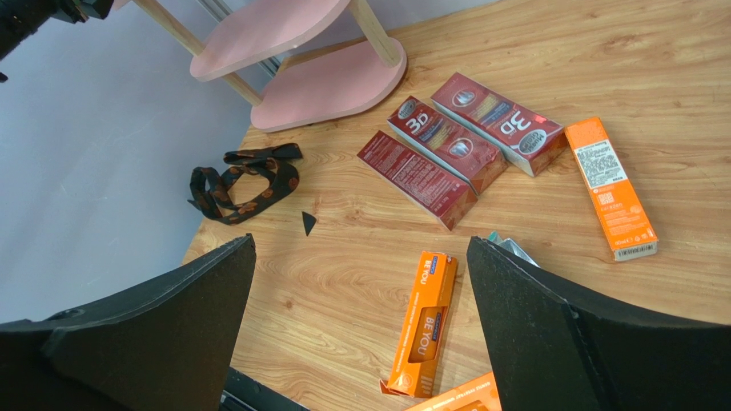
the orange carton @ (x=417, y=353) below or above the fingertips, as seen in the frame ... Below.
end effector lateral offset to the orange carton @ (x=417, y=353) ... Right 63 mm.
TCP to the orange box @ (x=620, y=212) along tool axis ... 139 mm.
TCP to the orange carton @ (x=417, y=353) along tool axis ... 48 mm.
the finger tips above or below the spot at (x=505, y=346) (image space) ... Above.
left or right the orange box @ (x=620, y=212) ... Right.
